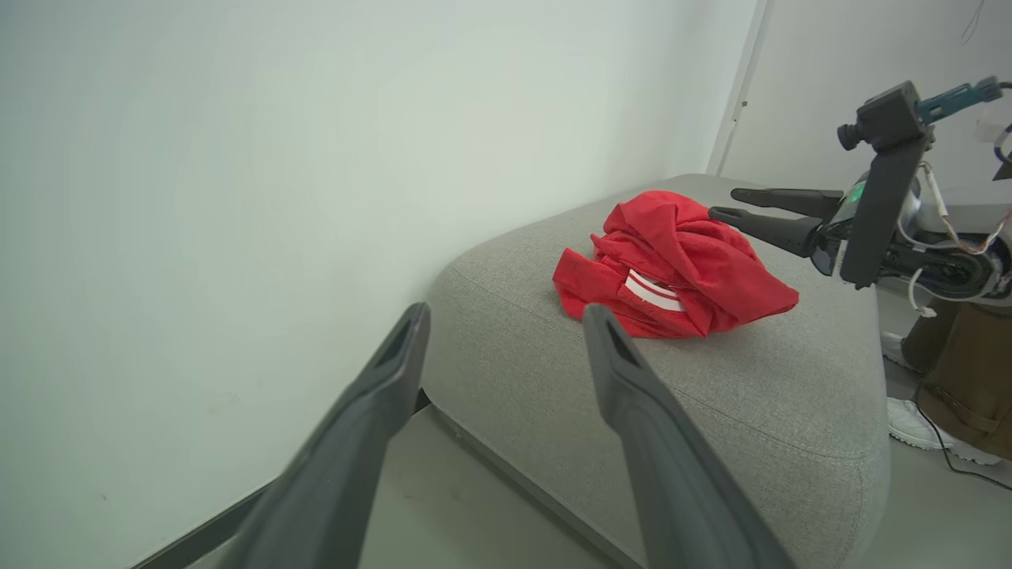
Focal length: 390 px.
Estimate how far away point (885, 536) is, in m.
0.59
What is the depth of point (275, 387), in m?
0.47
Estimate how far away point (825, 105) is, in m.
1.06
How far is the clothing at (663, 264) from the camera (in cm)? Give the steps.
Actual size: about 19.5 cm
Endpoints: (557, 264), (762, 264)
Apparent size = 762 - 557 = 205 px
Distance = focal length * actual size / apparent size = 390 * 19.5 / 205 = 37.1 cm
